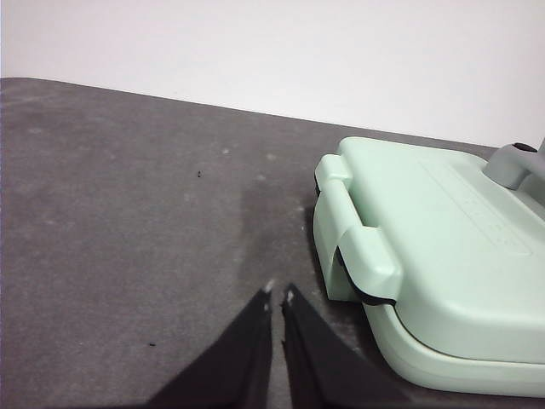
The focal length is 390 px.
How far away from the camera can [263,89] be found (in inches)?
27.18

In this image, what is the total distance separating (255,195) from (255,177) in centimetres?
4.6

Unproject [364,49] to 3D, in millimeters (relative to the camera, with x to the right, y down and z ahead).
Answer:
(148, -269, 675)

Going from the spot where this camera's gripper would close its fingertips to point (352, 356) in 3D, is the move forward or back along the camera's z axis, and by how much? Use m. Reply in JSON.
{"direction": "back", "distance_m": 0.044}

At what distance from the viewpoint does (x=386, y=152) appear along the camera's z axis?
0.38 meters

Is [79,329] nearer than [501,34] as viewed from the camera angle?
Yes

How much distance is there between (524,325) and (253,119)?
0.54 meters

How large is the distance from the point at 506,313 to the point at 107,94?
25.68 inches

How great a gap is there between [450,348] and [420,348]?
0.051ft

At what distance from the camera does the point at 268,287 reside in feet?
1.03

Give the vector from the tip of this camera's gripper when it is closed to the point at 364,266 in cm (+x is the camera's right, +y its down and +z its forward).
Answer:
(5.1, 0.8, 11.6)

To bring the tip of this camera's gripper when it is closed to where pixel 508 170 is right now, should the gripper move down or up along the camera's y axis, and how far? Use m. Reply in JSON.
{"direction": "up", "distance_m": 0.060}

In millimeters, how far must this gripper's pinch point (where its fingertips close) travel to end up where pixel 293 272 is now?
215

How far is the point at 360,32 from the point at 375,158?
39.1cm

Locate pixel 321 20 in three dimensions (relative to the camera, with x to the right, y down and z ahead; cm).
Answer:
(7.0, -30.5, 64.4)

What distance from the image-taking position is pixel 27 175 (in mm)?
391

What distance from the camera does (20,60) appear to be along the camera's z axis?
63.1 cm

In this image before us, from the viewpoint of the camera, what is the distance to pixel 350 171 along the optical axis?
344 millimetres

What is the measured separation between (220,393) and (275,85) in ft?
2.19

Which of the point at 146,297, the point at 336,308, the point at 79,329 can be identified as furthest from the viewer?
the point at 336,308

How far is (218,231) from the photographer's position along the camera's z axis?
0.37 metres

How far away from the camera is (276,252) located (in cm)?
35.6

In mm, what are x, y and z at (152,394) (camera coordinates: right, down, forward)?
(-72, 108, 221)

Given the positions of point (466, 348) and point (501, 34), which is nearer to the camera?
point (466, 348)

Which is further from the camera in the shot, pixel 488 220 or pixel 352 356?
pixel 488 220

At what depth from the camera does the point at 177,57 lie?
651 millimetres

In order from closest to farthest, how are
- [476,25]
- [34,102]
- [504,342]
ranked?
1. [504,342]
2. [34,102]
3. [476,25]
